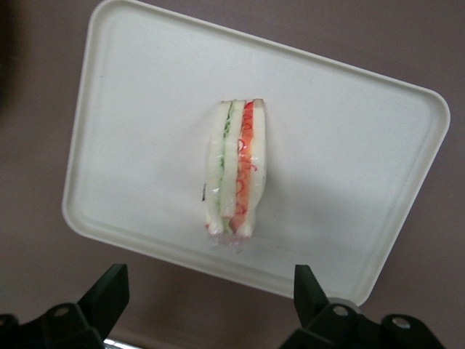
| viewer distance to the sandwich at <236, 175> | 24.2 cm. |
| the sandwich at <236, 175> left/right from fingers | 1.4 cm to the right. |
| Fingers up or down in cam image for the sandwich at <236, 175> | Up. |
